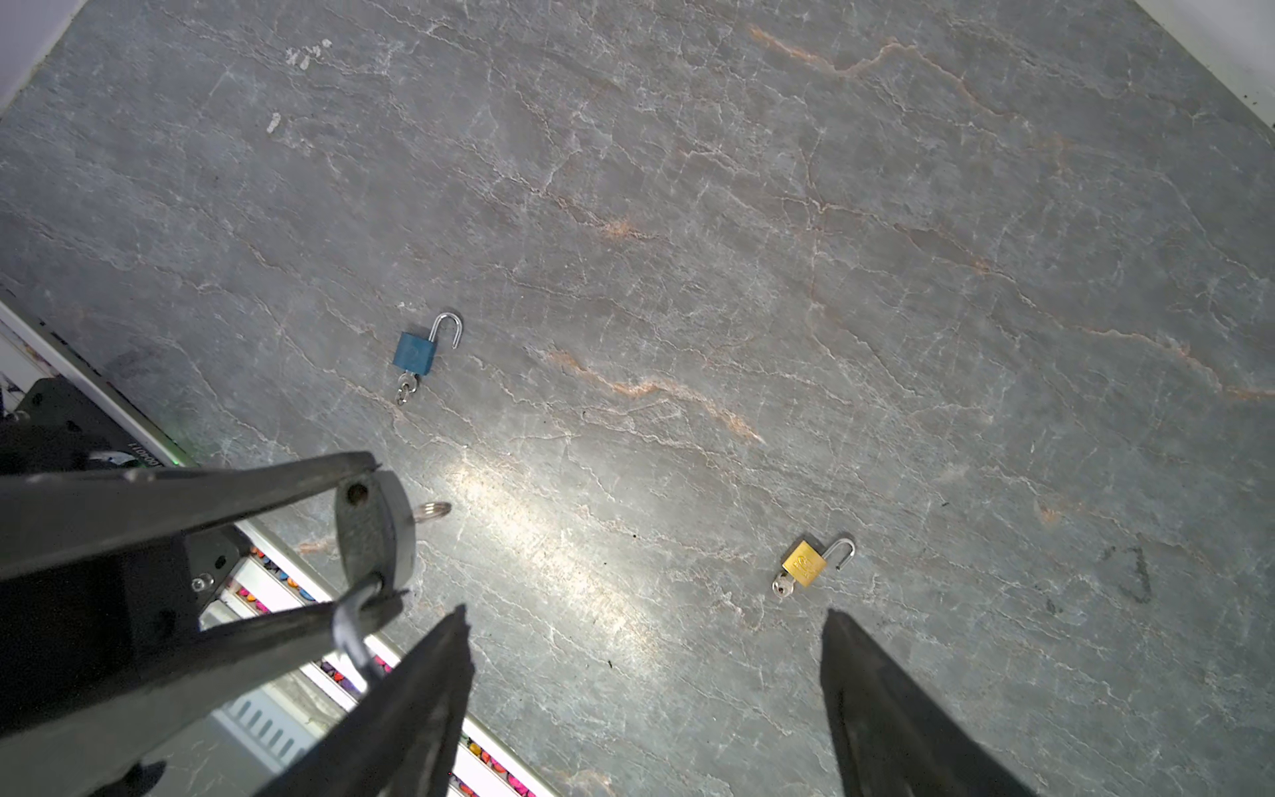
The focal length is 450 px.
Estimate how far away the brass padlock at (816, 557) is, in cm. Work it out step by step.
Actual size ≈ 6.6 cm
Opposite edges: (774, 580), (852, 538)
Apparent size = √((852 − 774)² + (580 − 538)²) = 89 px
Depth = focal length × actual size / apparent size = 450 × 6.6 / 89 = 33.4 cm
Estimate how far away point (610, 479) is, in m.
0.342
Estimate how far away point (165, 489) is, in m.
0.101
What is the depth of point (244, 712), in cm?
35.1
